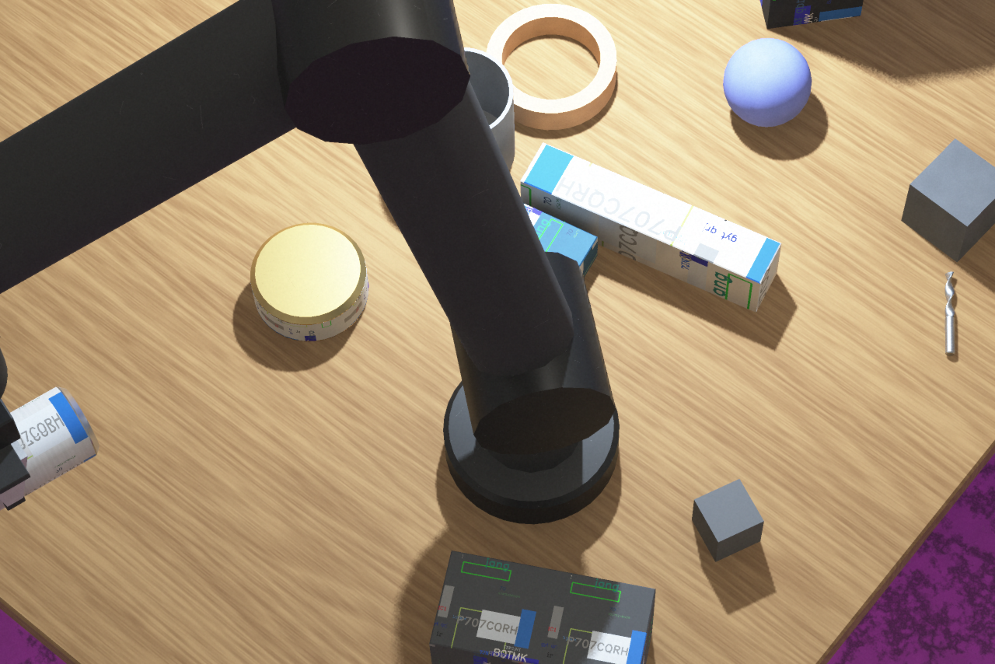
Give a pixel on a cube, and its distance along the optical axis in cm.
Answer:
[727,520], 172.5 cm

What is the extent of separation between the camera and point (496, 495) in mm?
1739

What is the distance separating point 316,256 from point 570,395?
11.70 inches

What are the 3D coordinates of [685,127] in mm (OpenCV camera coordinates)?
(144, -157, 1915)

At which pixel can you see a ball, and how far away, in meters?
(767, 82), 1.860 meters

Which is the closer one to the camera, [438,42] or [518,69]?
[438,42]

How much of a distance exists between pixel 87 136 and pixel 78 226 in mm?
54

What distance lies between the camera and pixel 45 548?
1766 millimetres

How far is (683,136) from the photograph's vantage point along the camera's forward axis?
75.26 inches

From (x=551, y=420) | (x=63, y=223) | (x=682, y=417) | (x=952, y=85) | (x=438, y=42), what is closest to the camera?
(x=438, y=42)

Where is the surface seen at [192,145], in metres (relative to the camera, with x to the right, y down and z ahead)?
(-0.159, -0.097, 1.301)

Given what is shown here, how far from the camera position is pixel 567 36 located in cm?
195.5

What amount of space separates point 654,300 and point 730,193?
0.11 m

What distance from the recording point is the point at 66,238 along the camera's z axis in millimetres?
1349

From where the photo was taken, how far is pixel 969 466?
5.835ft

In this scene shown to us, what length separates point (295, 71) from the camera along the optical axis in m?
1.24

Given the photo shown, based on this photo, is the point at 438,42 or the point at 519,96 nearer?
the point at 438,42

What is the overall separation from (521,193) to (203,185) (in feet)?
0.81

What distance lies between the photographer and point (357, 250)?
183.2 cm
